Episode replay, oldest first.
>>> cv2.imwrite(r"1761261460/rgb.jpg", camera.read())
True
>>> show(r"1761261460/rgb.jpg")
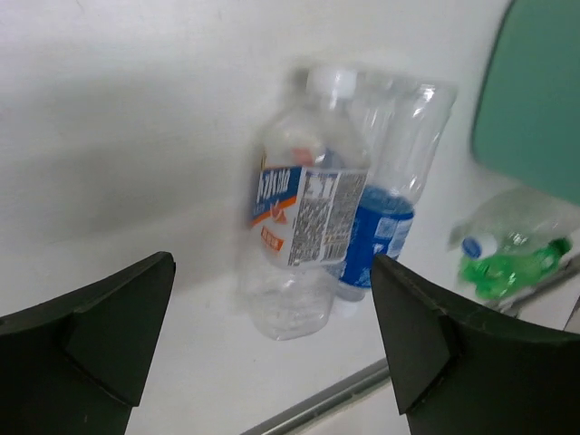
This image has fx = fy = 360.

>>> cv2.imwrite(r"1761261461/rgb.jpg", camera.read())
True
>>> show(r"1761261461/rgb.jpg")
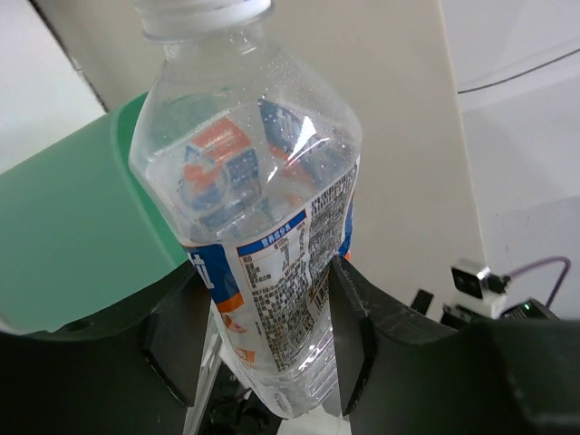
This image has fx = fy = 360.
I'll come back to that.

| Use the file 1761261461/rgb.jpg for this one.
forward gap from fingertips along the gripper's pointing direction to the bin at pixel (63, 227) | 0.098 metres. |
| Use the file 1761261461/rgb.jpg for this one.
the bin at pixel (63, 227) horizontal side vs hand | Left. |
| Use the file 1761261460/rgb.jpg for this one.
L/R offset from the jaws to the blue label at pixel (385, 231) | Right 0.082 metres. |
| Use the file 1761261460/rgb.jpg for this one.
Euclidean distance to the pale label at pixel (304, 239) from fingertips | 0.088 metres. |
